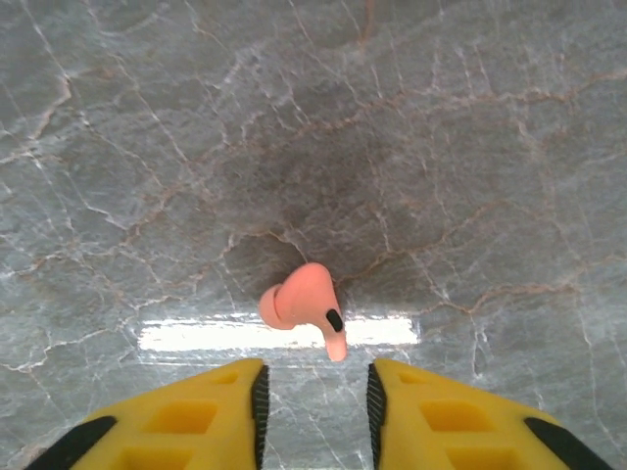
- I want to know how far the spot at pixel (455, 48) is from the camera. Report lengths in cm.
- 9.5cm.
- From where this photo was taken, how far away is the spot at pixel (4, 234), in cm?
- 11.0cm.
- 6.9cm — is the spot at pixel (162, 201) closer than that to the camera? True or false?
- False.
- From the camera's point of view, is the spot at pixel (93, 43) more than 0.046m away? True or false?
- True.
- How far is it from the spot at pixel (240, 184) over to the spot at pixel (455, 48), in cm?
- 6.5cm.
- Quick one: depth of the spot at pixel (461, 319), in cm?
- 11.5cm.
